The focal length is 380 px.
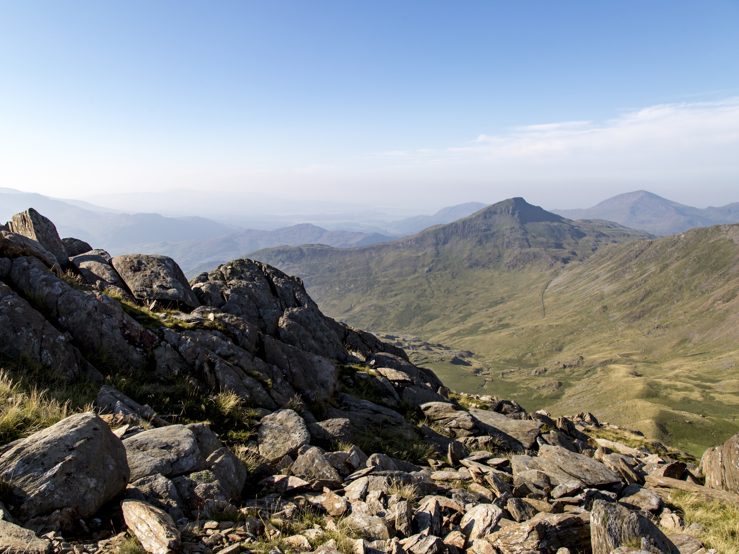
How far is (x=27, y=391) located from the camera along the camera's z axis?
11.2 meters

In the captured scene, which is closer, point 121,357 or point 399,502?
point 399,502

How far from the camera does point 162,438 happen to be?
1040 cm

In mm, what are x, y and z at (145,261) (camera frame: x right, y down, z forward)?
(-15080, -987, 24707)

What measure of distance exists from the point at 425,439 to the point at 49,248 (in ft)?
78.7

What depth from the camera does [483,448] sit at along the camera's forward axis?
22157 mm

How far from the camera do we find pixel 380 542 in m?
8.36

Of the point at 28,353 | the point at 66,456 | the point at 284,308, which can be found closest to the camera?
the point at 66,456

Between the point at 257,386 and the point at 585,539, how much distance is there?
43.7ft

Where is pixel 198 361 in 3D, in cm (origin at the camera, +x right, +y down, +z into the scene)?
(-777, 384, 1675)

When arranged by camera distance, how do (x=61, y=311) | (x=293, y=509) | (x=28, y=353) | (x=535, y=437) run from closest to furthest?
(x=293, y=509), (x=28, y=353), (x=61, y=311), (x=535, y=437)

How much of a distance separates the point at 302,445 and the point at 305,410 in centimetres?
510

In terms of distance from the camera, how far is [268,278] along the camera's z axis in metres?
39.4

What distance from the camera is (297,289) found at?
4033 centimetres

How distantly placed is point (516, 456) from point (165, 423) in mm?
16173

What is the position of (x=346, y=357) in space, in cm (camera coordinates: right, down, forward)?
(-213, 712, 3303)

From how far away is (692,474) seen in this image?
20776 millimetres

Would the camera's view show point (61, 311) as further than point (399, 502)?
Yes

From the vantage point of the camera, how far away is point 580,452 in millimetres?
29438

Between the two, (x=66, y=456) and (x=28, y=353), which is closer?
(x=66, y=456)

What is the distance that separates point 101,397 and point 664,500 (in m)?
21.5

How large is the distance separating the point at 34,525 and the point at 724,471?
25.7m

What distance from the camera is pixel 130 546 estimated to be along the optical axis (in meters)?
6.60
